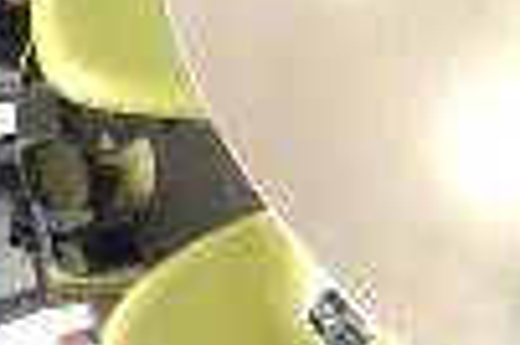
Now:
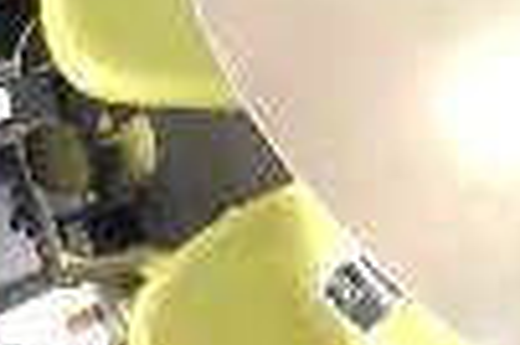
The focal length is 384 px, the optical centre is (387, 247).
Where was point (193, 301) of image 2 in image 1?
[167, 320]
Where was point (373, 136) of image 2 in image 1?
[318, 123]
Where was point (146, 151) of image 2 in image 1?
[145, 175]
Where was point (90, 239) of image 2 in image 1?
[84, 258]
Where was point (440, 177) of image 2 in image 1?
[386, 164]
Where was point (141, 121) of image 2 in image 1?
[141, 143]
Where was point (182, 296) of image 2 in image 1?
[156, 314]
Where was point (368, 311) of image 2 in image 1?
[350, 341]
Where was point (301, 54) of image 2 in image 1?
[253, 41]
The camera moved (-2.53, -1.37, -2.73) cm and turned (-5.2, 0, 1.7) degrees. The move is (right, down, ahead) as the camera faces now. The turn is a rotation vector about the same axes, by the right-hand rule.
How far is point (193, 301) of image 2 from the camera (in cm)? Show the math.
In image 1: (167, 320)
Lens distortion: too large to triangulate
Depth: about 61.9 cm
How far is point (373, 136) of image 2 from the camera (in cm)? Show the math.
In image 1: (318, 123)
Lens distortion: small
With the camera's turn undone = (318, 123) rotated by (5.2, 0, -1.7) degrees = (311, 85)
Disparity in x = 311 - 373 = -62 px
Pixels from centre = 311 - 387 = -76 px
Depth = (focal length * move right - pixels from centre * move ahead) / disparity = (384 * (-2.53) - (-76) * (-2.73)) / (-62) = (-971.52 - 207.48) / (-62) = -1179 / (-62) = 19.0 cm
